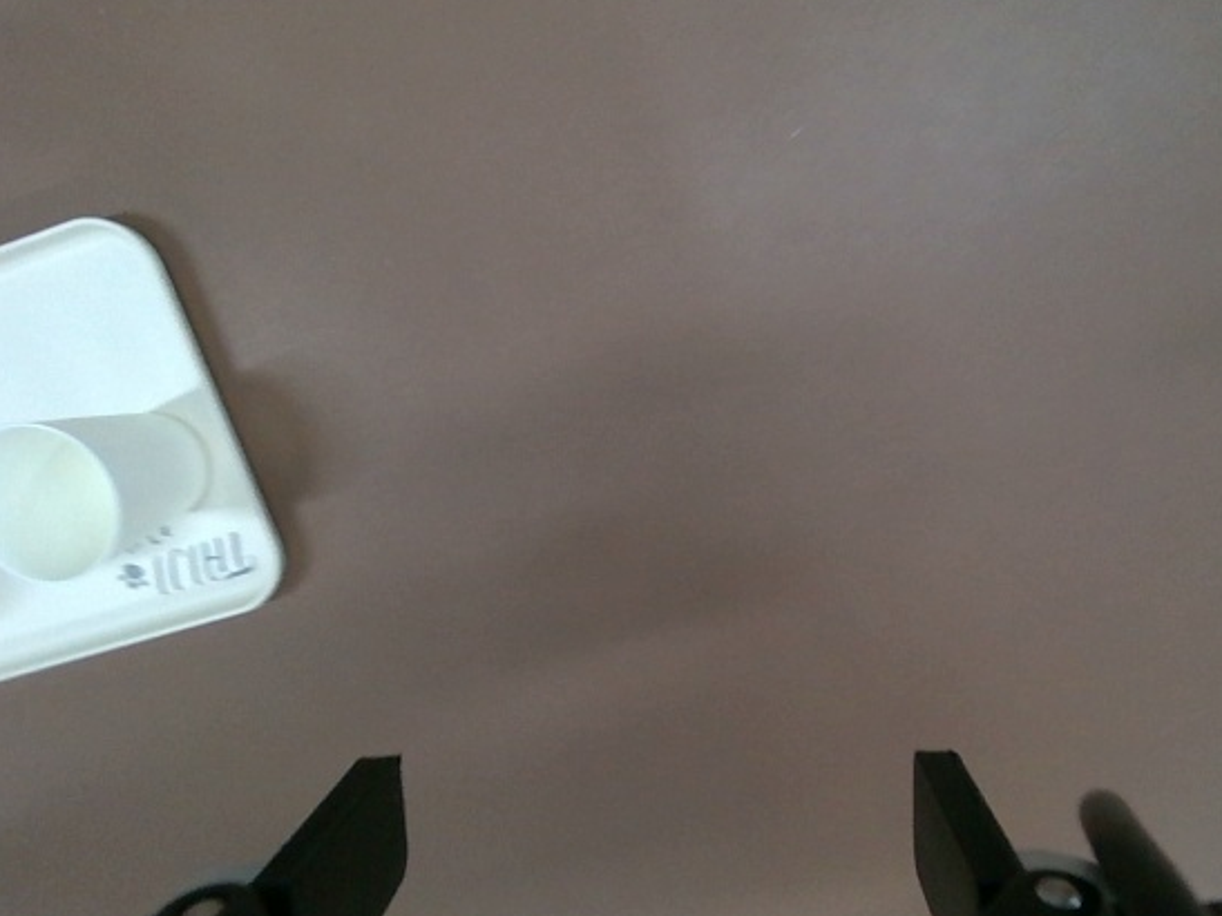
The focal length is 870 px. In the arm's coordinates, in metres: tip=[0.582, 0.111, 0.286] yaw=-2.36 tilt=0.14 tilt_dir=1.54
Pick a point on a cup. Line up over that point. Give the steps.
Cup: at (121, 470)
Going straight down, the gripper lands at: (747, 449)
Error right in the image: about -0.291 m
Error up in the image: about 0.002 m
Image right, in the arm's axes = (cos(yaw), sin(yaw)) = (cos(-2.36), sin(-2.36)) = (-0.710, -0.704)
Image up, in the arm's axes = (-sin(yaw), cos(yaw)) = (0.704, -0.710)
Move = error right * image right + error up * image up = -0.291 * (-0.710, -0.704) + 0.002 * (0.704, -0.710) = (0.208, 0.203) m
New position = tip + move = (0.582, 0.111) + (0.208, 0.203) = (0.790, 0.314) m
Distance to move = sqrt(0.208^2 + 0.203^2) = 0.291 m
Lined up to begin with (within 0.02 m)? 0.291 >= 0.02, so no
